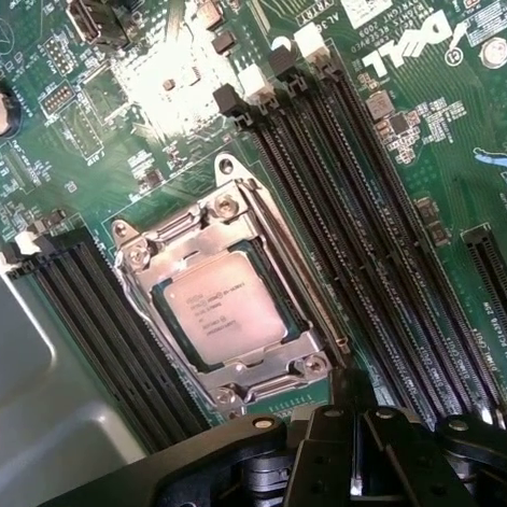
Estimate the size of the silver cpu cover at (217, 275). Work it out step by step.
Actual size ≈ 8.2 cm
Edges: (178, 212), (289, 389)
Size in the image = √((289 - 178)² + (389 - 212)²) = 209 px
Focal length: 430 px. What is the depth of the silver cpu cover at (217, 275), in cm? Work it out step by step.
Depth = focal length × actual size / size in the image = 430 × 8.2 / 209 = 16.9 cm
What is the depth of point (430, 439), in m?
0.098
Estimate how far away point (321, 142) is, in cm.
13.9
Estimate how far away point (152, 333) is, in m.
0.188
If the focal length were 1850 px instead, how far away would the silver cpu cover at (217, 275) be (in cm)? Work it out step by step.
Depth = focal length × actual size / size in the image = 1850 × 8.2 / 209 = 72.6 cm
